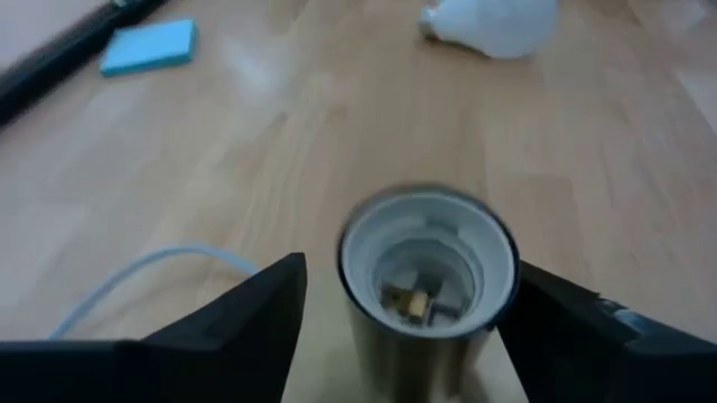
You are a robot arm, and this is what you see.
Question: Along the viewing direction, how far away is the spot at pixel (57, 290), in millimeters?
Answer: about 169mm

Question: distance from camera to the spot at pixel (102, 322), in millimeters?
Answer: about 157mm

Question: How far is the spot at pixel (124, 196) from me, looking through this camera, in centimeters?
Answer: about 20.7cm

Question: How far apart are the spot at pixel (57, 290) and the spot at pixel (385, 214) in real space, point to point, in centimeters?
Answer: about 17.3cm

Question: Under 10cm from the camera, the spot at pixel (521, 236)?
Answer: no

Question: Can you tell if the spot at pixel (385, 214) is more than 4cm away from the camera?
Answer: yes

